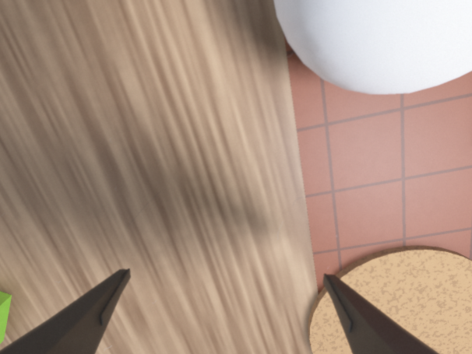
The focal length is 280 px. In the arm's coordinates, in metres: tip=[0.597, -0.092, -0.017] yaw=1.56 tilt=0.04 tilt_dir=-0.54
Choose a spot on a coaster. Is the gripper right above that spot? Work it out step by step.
Coaster: at (410, 298)
Going straight down, the gripper lands at: (228, 238)
Error right in the picture ≈ 0.090 m
Error up in the picture ≈ -0.027 m
Picture right, in the arm's axes = (cos(yaw), sin(yaw)) = (cos(1.56), sin(1.56)) = (0.011, 1.000)
Picture up, in the arm's axes = (-sin(yaw), cos(yaw)) = (-1.000, 0.011)
Move = error right · picture right + error up · picture up = 0.090 · (0.011, 1.000) + (-0.027) · (-1.000, 0.011) = (0.028, 0.090) m
New position = tip + move = (0.597, -0.092) + (0.028, 0.090) = (0.625, -0.002) m
Distance to move = √(0.028² + 0.090²) = 0.094 m
Lined up (within 0.02 m)? 0.094 ≥ 0.02, so no
